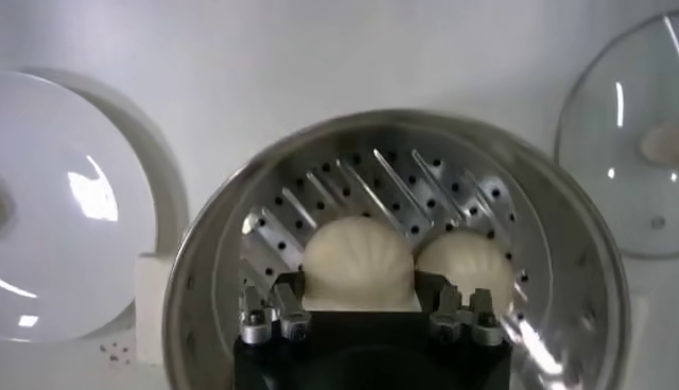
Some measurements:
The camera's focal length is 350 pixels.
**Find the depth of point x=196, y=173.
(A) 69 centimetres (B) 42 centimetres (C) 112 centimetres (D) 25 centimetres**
B

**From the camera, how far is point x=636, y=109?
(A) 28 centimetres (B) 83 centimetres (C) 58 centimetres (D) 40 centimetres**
D

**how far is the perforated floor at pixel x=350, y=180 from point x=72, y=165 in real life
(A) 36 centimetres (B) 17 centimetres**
A

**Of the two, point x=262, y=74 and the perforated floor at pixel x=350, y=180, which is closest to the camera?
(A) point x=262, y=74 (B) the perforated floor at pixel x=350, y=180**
B

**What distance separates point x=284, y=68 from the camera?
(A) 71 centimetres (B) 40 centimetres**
B

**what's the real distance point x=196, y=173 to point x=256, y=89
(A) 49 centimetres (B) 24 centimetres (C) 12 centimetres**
C

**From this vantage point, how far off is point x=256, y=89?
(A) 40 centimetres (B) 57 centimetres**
A

